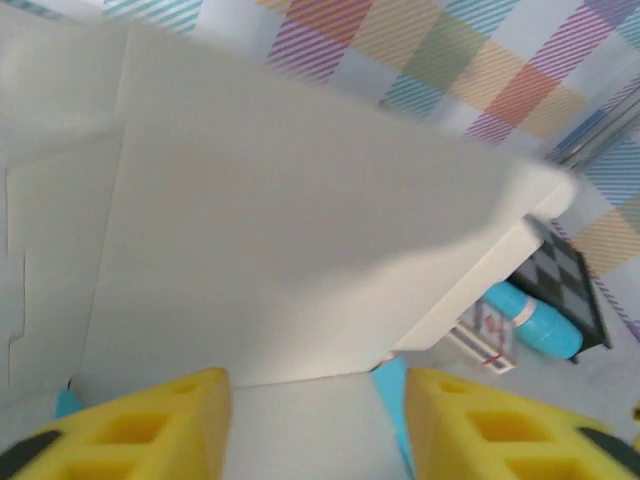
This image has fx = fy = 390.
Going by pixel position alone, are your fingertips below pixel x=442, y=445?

no

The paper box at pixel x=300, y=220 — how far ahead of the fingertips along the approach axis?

0.069 m

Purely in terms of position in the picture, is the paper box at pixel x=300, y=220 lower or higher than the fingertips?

higher

